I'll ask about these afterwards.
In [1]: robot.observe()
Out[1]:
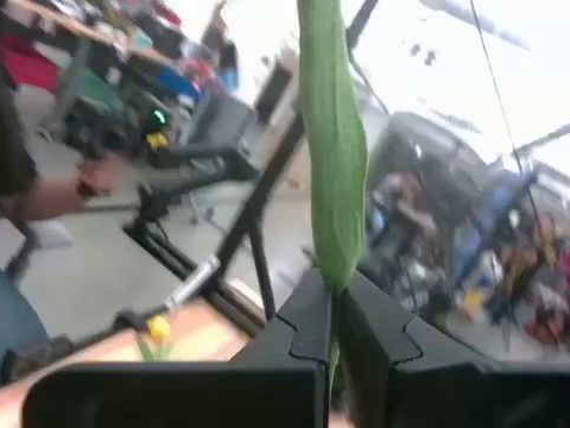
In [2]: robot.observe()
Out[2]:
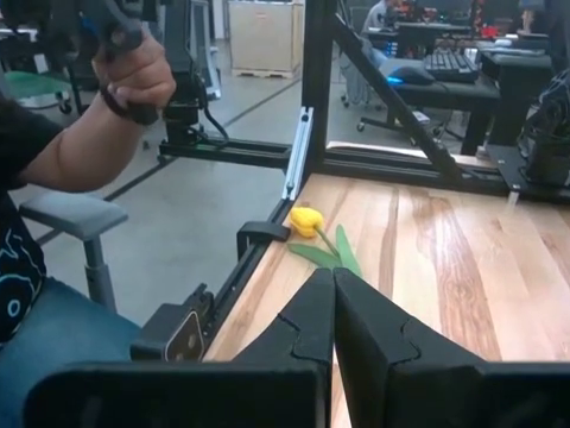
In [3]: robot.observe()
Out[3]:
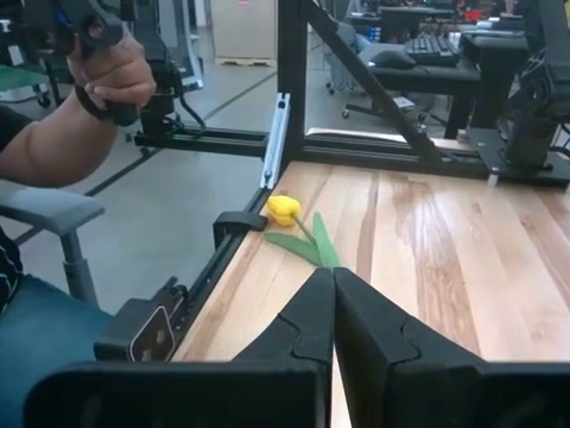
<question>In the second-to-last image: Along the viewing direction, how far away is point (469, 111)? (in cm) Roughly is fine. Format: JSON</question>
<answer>{"value_cm": 102}</answer>
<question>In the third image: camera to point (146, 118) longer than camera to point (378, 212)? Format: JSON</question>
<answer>{"value": true}</answer>
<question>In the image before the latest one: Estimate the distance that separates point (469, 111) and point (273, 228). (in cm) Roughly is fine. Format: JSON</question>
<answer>{"value_cm": 81}</answer>
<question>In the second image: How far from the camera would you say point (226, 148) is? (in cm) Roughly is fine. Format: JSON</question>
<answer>{"value_cm": 69}</answer>
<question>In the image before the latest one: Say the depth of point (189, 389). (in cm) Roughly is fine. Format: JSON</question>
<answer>{"value_cm": 4}</answer>
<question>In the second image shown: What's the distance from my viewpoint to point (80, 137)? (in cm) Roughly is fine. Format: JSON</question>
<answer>{"value_cm": 51}</answer>
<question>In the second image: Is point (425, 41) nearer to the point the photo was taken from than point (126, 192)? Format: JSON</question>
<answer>{"value": false}</answer>
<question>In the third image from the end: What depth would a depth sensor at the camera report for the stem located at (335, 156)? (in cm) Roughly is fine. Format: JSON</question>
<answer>{"value_cm": 9}</answer>
